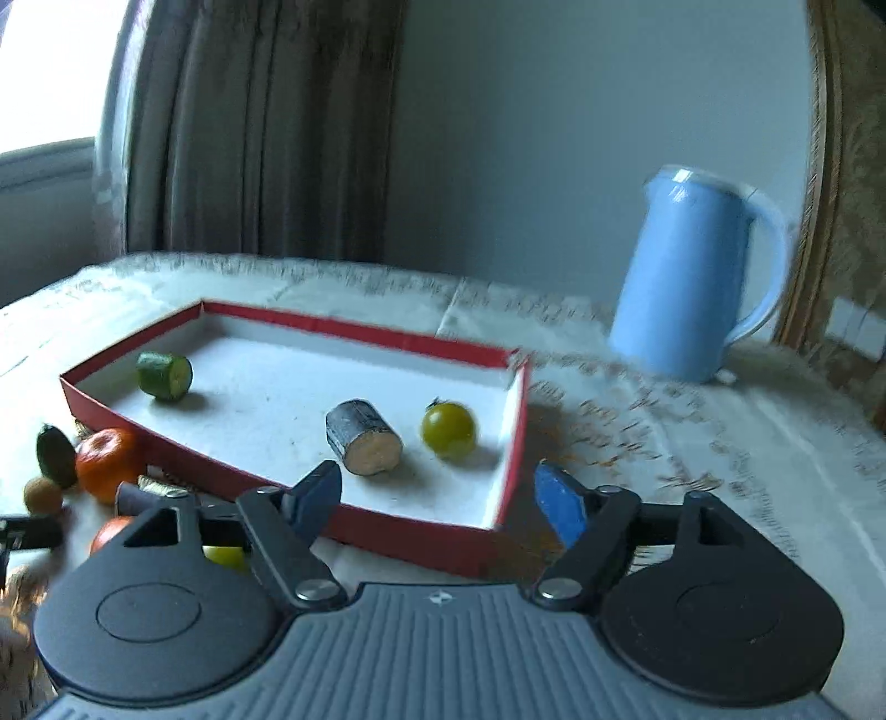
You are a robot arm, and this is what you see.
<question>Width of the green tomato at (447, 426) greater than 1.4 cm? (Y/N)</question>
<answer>Y</answer>
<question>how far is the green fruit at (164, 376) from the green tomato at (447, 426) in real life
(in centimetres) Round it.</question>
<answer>20 cm</answer>
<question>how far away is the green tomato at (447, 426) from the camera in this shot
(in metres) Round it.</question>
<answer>0.24 m</answer>
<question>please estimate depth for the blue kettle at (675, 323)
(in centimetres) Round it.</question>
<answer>40 cm</answer>
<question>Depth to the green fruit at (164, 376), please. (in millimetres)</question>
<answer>251 mm</answer>
